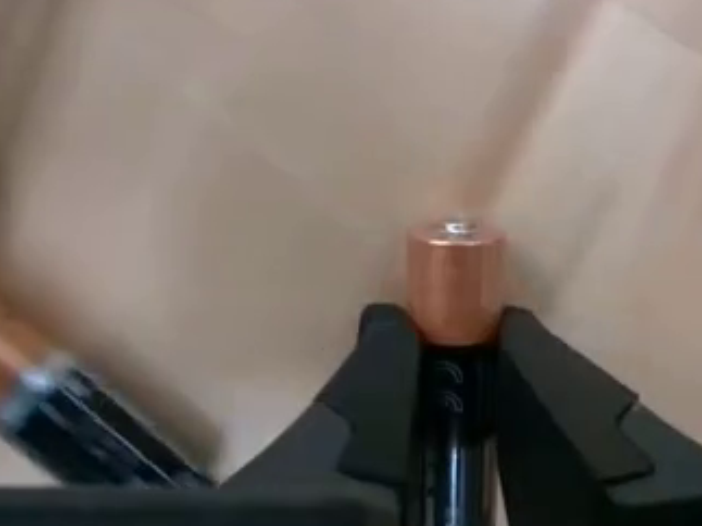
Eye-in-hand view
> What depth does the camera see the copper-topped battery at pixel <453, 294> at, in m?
It's 0.093 m away.
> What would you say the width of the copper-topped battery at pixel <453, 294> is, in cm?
That'd be about 1.3 cm.
